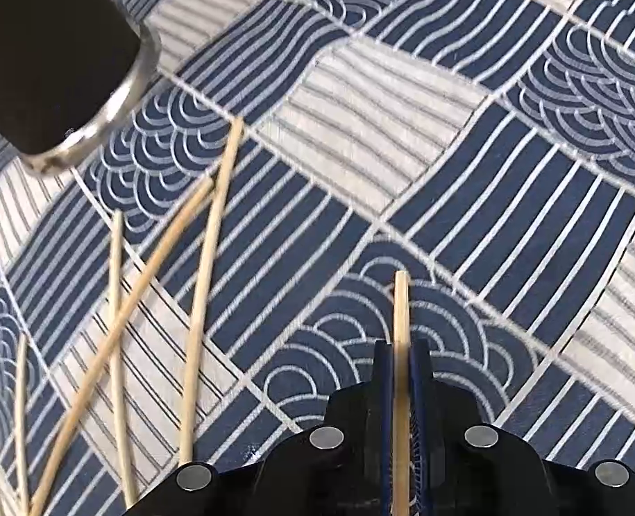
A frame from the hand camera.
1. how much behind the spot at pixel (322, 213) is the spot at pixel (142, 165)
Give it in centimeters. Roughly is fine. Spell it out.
Three centimetres
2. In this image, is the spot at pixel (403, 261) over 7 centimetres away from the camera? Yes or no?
Yes
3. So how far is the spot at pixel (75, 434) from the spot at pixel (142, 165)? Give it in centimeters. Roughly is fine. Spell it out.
Thirteen centimetres
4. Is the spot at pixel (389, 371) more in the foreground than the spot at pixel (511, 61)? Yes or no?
Yes
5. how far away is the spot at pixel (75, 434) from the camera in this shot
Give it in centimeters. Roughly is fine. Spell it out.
Sixteen centimetres
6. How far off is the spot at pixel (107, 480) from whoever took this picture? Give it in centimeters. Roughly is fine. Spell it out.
Fifteen centimetres
